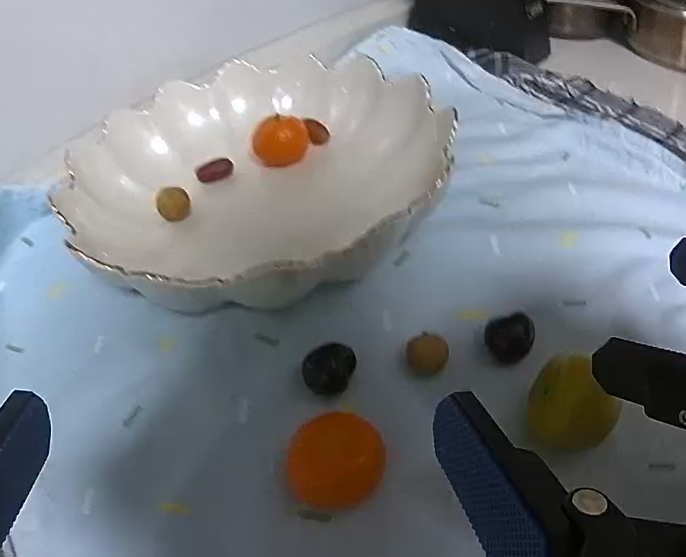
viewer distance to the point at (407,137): 374 millimetres.
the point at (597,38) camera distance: 615 millimetres.
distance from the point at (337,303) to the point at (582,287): 158 millimetres.
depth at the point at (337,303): 313 millimetres.
